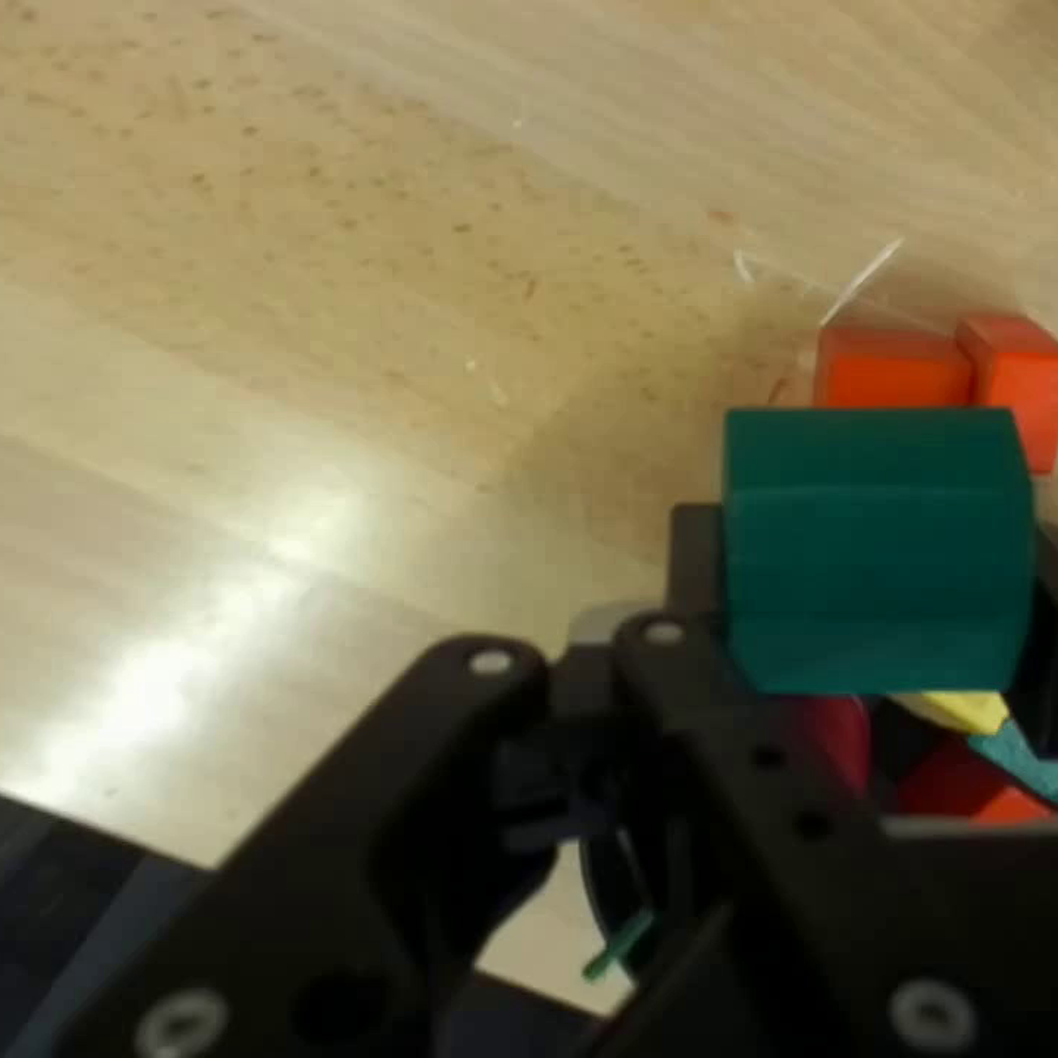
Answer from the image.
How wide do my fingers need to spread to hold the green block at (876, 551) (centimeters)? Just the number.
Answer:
4.3
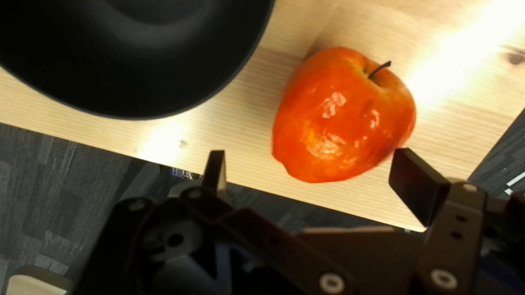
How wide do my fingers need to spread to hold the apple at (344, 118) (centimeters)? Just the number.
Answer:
8.2
